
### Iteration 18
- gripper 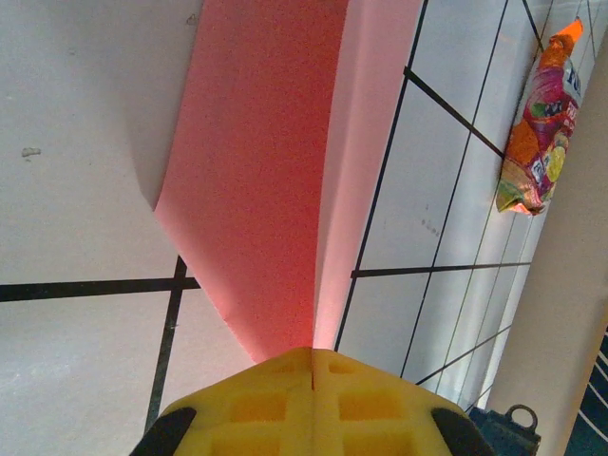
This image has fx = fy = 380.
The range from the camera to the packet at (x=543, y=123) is 30.3 centimeters.
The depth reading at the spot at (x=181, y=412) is 6.2 centimeters.

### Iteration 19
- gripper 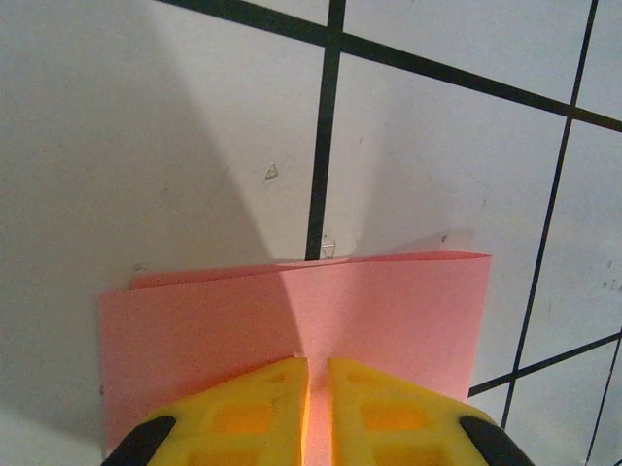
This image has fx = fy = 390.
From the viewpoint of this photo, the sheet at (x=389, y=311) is 10.2 centimeters away.
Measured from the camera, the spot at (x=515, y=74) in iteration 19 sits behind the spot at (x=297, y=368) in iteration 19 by 2.8 centimeters.

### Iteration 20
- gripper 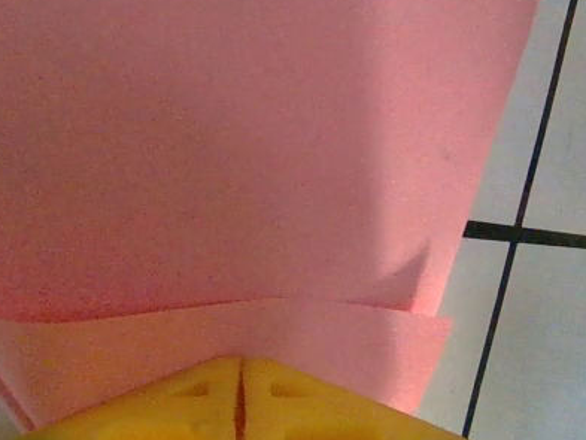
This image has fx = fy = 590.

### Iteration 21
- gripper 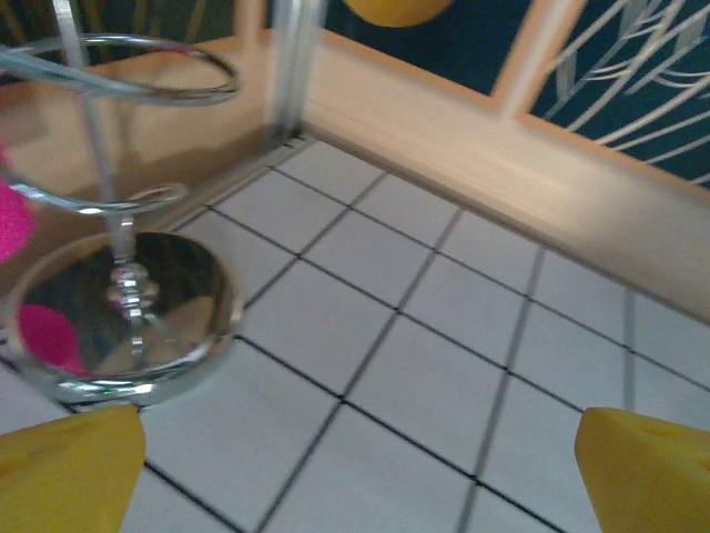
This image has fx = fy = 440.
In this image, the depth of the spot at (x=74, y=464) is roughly 7.3 centimeters.
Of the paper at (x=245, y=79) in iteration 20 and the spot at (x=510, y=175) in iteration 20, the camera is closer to the paper at (x=245, y=79) in iteration 20.
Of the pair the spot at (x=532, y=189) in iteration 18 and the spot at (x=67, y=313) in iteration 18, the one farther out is the spot at (x=532, y=189) in iteration 18.
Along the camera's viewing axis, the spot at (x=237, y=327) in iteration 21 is 31.8 centimeters out.
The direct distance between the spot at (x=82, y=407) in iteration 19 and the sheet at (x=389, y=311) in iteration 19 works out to 7.2 centimeters.
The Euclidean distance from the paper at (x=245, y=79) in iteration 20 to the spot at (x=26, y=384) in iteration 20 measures 4.9 centimeters.
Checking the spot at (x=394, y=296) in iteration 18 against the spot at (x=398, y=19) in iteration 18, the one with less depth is the spot at (x=398, y=19) in iteration 18.
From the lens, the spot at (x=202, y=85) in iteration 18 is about 10.0 centimeters away.
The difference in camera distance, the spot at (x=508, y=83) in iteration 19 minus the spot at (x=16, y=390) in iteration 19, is 4.8 centimeters.
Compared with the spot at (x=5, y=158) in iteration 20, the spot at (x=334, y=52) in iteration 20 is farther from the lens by 3.0 centimeters.
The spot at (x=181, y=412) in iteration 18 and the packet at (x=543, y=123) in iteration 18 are 34.4 centimeters apart.
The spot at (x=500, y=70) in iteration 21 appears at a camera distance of 45.1 centimeters.
